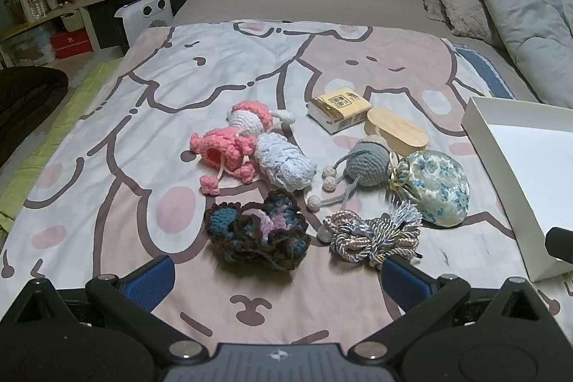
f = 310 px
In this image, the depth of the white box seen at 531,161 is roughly 35 centimetres.
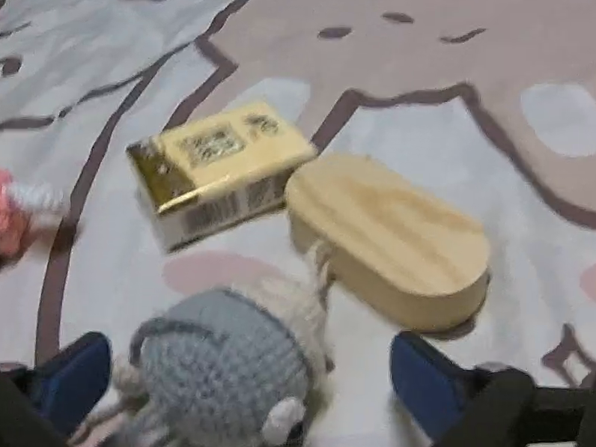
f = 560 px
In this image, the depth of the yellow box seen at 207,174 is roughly 23 centimetres.
